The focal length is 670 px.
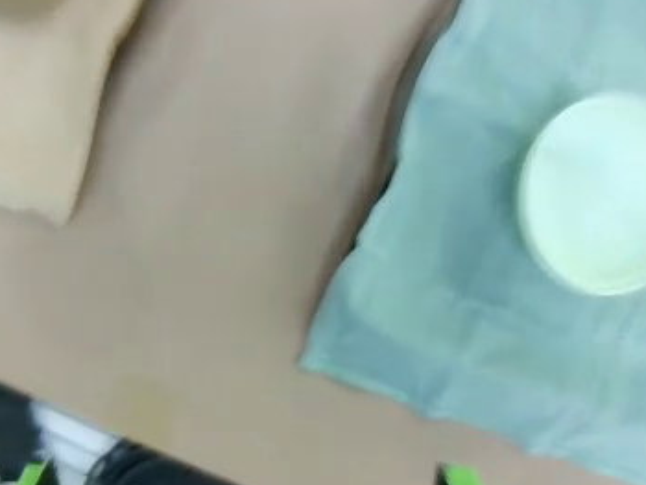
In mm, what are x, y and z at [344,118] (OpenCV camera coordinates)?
(14, -75, 404)

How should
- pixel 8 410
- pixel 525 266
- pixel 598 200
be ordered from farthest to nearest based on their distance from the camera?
pixel 8 410, pixel 525 266, pixel 598 200

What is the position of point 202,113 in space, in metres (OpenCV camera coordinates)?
(-0.073, -0.080, 0.403)

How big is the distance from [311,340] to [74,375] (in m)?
0.168

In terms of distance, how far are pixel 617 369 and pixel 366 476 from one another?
192 mm

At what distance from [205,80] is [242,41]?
3.3 cm

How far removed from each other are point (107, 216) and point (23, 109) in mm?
89

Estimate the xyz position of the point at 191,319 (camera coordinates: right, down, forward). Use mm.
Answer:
(-86, 51, 430)

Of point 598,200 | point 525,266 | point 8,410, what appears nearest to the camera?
point 598,200

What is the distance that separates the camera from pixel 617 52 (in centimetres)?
38.8

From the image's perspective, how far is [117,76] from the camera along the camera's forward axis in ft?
1.302

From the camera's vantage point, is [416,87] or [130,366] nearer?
[416,87]

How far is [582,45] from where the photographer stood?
0.387m

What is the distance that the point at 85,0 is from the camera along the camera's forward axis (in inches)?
14.78

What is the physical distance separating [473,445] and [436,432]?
1.18 inches

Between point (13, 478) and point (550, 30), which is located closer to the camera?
point (550, 30)

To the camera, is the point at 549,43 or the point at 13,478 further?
the point at 13,478

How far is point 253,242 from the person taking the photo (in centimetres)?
42.0

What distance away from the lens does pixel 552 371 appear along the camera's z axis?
42.1cm

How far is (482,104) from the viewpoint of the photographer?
394mm

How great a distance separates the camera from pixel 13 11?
32.5cm

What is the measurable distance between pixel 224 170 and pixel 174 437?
0.191 metres

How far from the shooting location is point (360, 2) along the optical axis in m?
0.390
